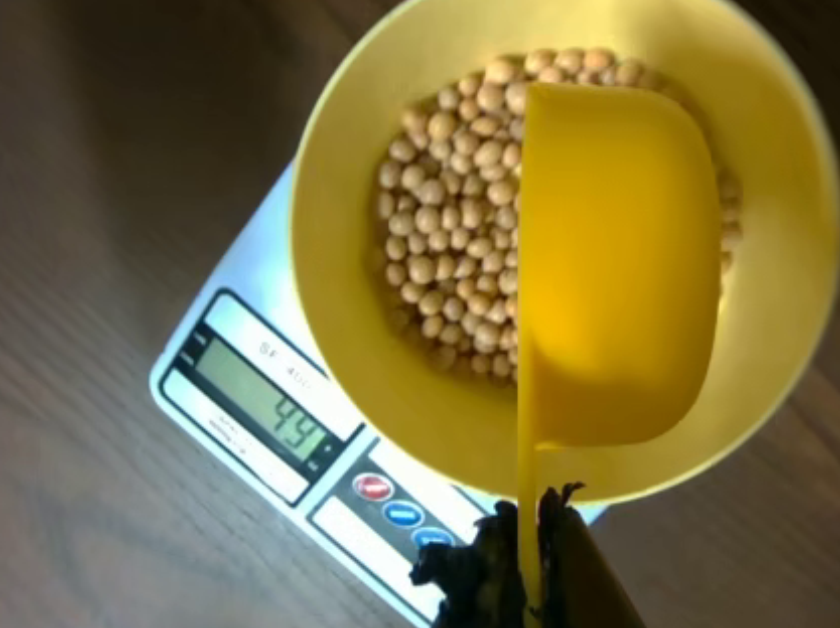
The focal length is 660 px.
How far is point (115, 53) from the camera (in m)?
0.229
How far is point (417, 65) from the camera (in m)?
0.150
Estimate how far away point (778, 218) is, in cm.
15.2
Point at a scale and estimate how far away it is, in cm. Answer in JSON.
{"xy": [242, 385], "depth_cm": 23.1}
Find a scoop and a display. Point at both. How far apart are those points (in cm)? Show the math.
Scoop: pixel (619, 264), depth ≈ 9.7 cm
Display: pixel (283, 419), depth ≈ 23.3 cm
Gap in the image plane ≈ 10.6 cm
Depth gap = 23.3 - 9.7 = 13.6 cm
Total distance = sqrt(gap in the image plane^2 + depth gap^2) = sqrt(10.6^2 + 13.6^2) = 17.2 cm
